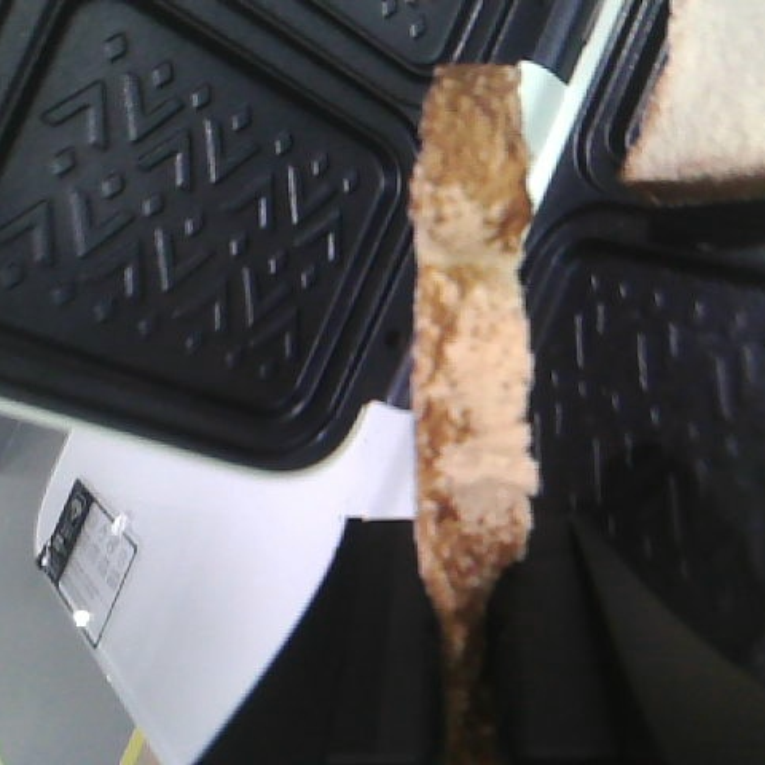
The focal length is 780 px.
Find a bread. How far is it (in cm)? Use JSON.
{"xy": [469, 198], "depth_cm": 9.0}
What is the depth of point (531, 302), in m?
0.266
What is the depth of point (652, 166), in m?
0.242
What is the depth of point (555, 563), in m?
0.098
